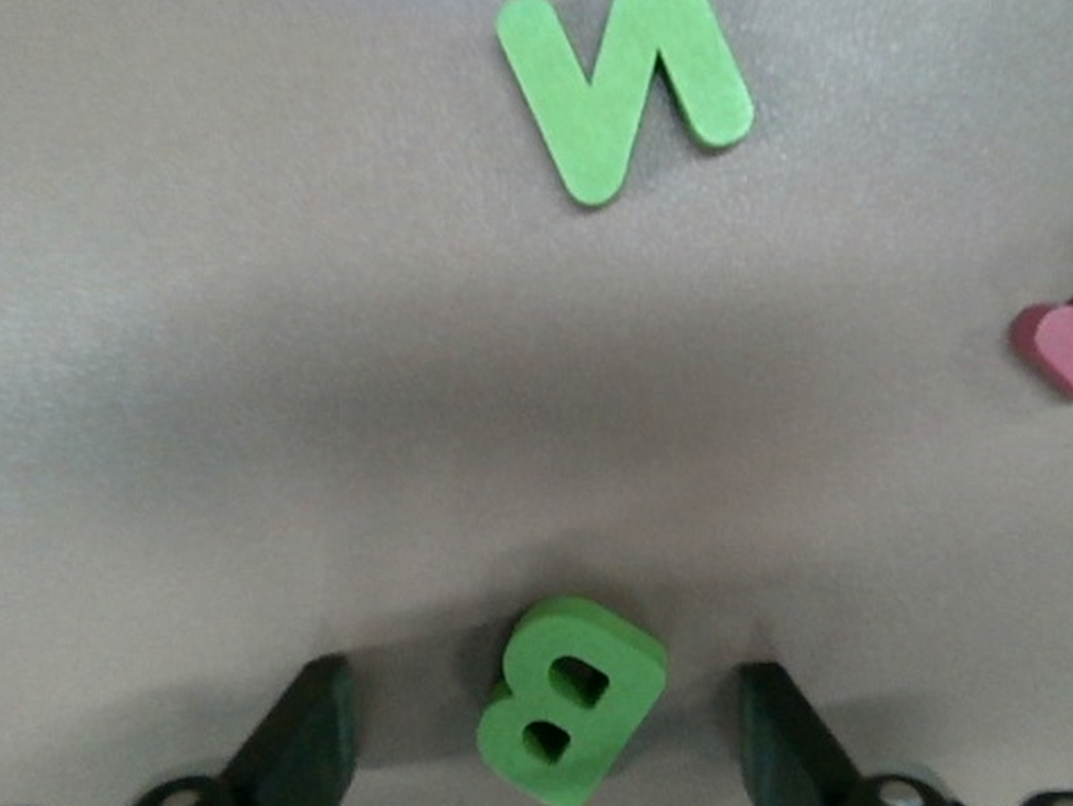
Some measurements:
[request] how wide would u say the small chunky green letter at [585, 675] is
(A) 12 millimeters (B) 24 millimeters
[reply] (B)
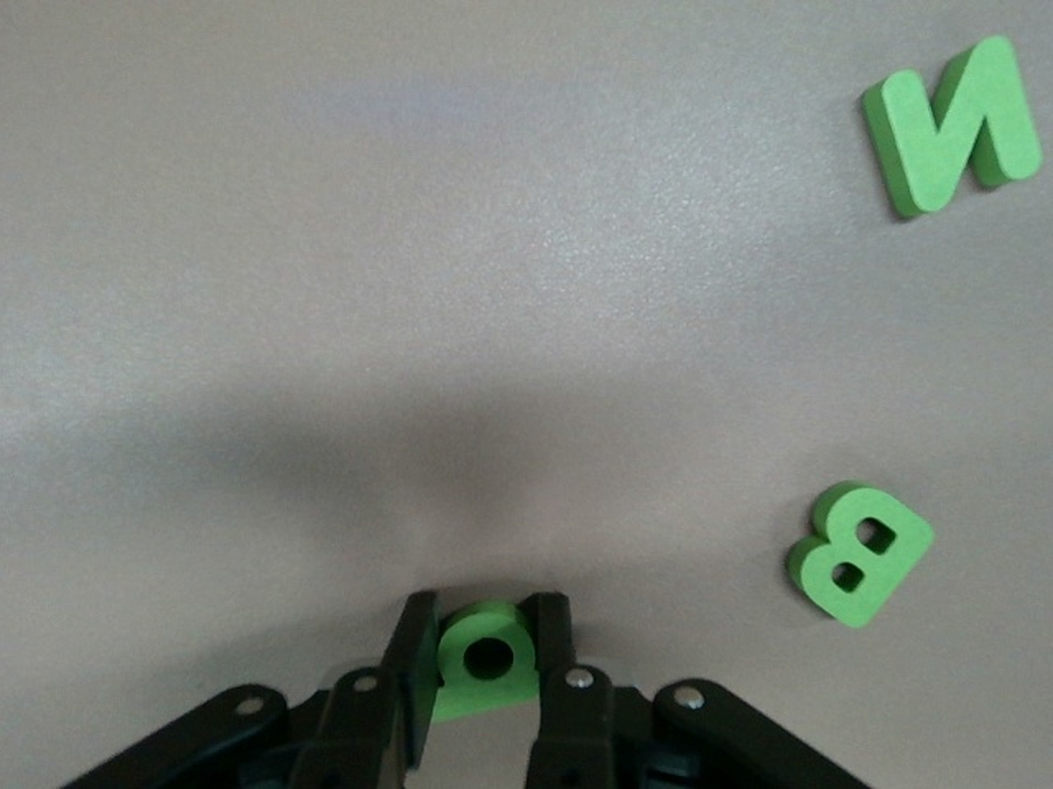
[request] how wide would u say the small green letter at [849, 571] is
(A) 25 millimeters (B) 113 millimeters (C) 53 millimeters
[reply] (A)
